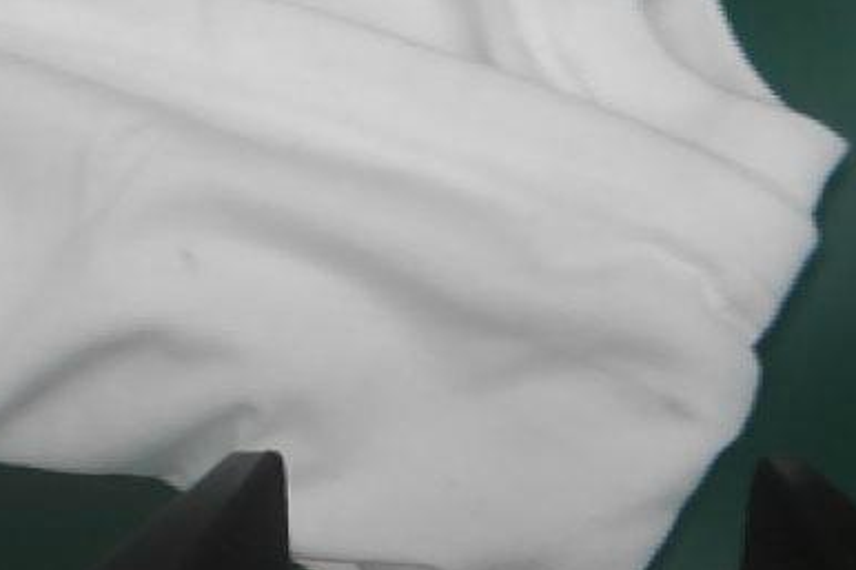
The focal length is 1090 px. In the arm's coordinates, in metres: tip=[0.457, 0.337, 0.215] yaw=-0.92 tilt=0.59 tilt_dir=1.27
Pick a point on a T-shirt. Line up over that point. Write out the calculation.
T-shirt: pixel (287, 207)
Spot straight below the gripper: (707, 456)
Offset right in the image ≈ -0.091 m
Offset up in the image ≈ 0.053 m
Image right, in the arm's axes = (cos(yaw), sin(yaw)) = (cos(-0.92), sin(-0.92)) = (0.606, -0.796)
Image up, in the arm's axes = (-sin(yaw), cos(yaw)) = (0.796, 0.606)
Move = offset right × image right + offset up × image up = -0.091 × (0.606, -0.796) + 0.053 × (0.796, 0.606) = (-0.013, 0.105) m
New position = tip + move = (0.457, 0.337) + (-0.013, 0.105) = (0.444, 0.442) m
Distance to move = √((-0.013)² + 0.105²) = 0.106 m
Lined up before the move (within 0.02 m)? 0.106 ≥ 0.02, so no
